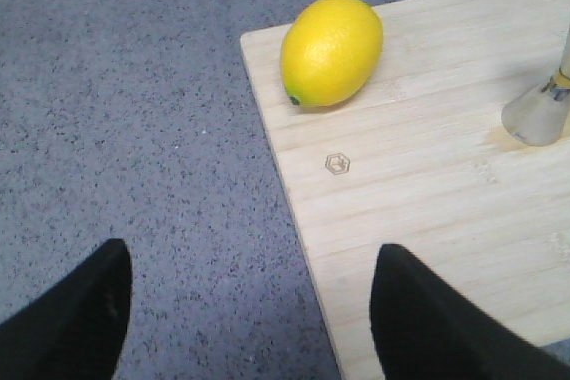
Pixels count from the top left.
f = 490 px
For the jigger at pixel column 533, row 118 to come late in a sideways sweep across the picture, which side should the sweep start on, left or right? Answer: left
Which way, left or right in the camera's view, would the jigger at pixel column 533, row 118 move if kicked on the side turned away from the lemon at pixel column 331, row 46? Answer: left
